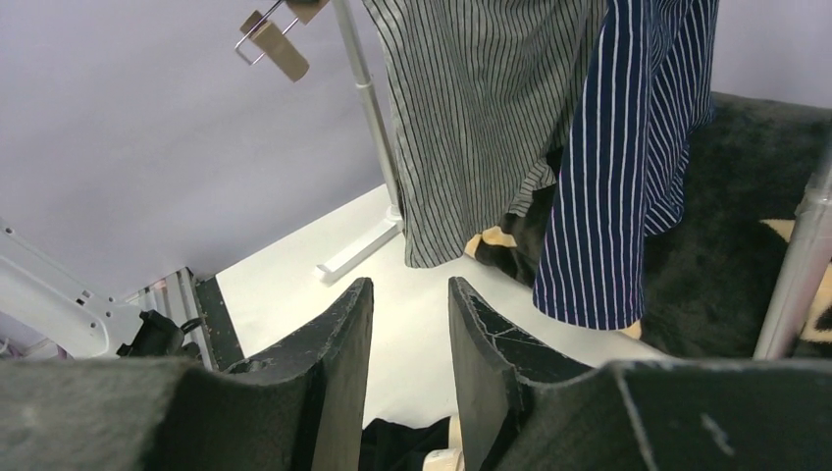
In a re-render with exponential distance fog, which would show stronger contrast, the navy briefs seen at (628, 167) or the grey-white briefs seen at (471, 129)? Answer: the navy briefs
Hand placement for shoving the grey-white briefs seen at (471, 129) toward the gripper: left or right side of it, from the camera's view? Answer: right
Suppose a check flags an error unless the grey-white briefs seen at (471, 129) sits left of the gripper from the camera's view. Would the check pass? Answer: no
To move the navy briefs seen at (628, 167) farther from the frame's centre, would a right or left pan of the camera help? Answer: left
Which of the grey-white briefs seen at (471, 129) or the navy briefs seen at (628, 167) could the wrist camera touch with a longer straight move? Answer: the grey-white briefs
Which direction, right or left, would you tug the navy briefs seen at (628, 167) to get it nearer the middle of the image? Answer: left
